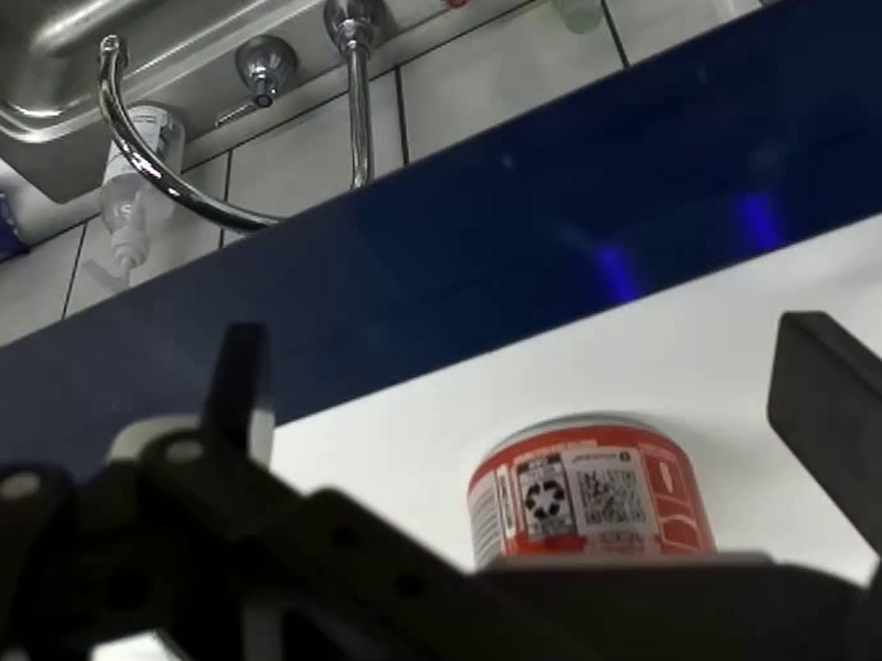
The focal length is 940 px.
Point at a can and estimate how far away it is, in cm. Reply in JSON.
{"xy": [584, 486], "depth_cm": 21.1}
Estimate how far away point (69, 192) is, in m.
1.037
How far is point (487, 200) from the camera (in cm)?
23.5
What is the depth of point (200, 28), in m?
0.919
